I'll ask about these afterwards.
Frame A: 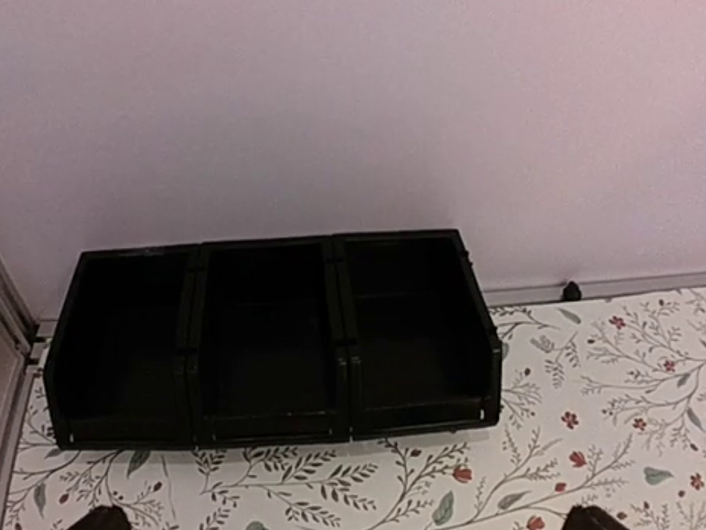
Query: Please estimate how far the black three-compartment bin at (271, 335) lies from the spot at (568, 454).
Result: Roughly 11.5 in
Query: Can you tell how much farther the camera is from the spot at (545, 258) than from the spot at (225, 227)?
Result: Roughly 3.1 in
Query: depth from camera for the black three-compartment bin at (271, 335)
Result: Roughly 19.0 in
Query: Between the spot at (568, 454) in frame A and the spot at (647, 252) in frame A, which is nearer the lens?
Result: The spot at (568, 454) in frame A
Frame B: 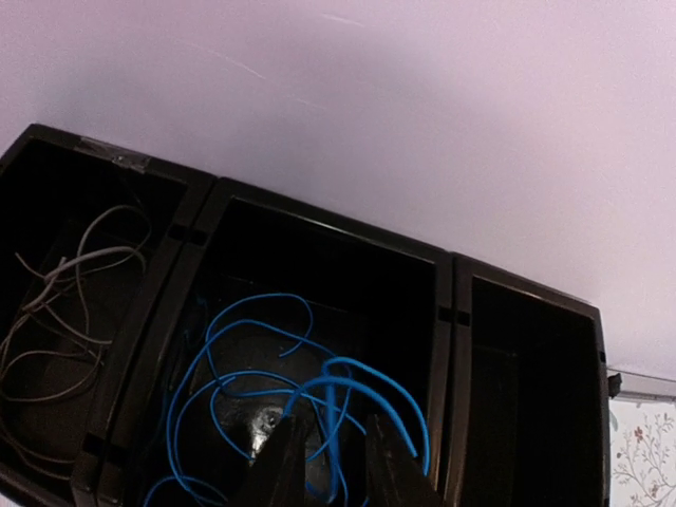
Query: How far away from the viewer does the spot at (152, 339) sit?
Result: Roughly 4.5 in
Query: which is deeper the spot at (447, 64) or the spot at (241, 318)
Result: The spot at (241, 318)
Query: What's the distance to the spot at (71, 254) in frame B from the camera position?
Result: Roughly 7.4 in
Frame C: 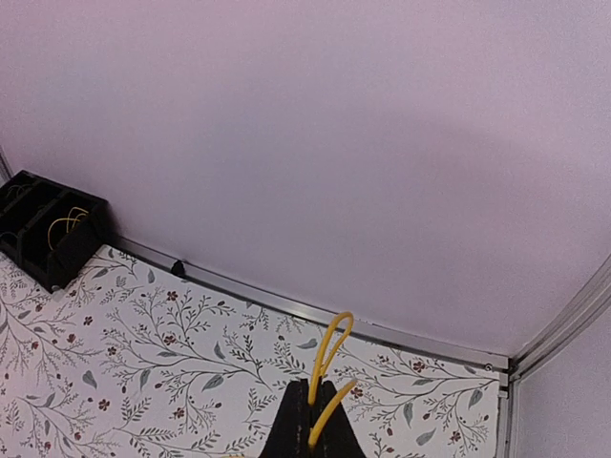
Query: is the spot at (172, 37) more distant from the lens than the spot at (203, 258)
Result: No
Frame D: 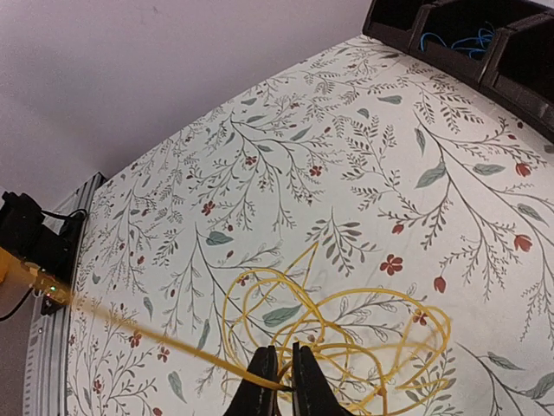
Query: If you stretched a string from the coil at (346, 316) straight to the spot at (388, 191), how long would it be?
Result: Roughly 4.5 in
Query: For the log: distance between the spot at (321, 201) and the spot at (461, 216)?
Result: Roughly 4.9 in
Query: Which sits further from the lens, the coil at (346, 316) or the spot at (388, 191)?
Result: The spot at (388, 191)
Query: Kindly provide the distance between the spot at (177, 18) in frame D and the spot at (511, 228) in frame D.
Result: Roughly 21.5 in
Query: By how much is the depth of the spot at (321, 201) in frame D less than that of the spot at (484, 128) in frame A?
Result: 6.0 in
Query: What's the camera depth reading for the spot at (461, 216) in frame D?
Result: Roughly 7.9 in
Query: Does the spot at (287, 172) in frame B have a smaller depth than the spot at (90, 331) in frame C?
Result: Yes
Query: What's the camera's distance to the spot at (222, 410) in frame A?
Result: Roughly 16.5 in
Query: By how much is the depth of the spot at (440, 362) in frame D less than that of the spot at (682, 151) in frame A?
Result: 12.0 in
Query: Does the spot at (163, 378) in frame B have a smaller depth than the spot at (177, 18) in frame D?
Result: Yes
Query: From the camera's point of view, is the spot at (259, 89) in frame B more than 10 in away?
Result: No
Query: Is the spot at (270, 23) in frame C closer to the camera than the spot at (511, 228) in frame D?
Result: No
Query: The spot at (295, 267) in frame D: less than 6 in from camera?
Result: No
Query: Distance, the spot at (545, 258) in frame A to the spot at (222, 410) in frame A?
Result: Roughly 14.4 in
